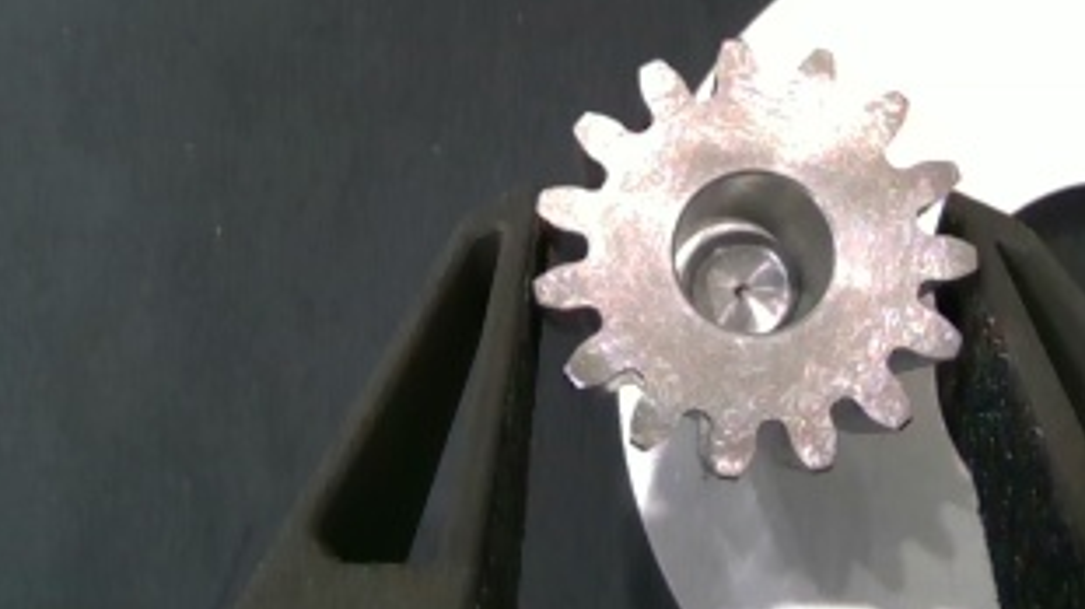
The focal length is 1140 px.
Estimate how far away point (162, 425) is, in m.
0.17
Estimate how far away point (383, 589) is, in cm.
7.3
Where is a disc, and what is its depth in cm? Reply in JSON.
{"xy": [1030, 5], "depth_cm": 15.7}
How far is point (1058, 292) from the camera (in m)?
0.10
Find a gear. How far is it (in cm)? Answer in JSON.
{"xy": [757, 267], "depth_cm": 11.4}
